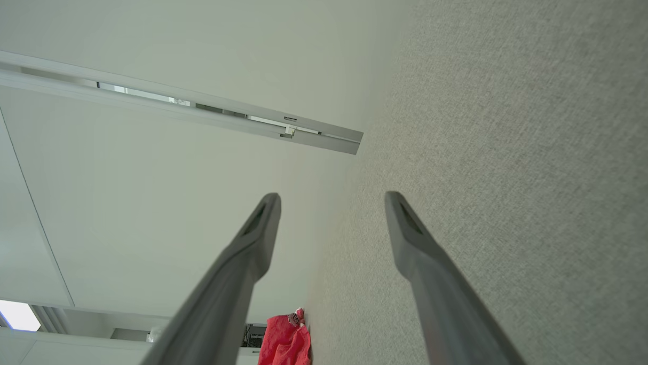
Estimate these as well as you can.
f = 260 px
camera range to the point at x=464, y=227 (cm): 19.0
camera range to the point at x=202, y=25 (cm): 60.8
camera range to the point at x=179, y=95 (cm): 68.9
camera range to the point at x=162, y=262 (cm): 100.6
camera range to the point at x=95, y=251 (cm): 95.3
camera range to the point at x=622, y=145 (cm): 11.1
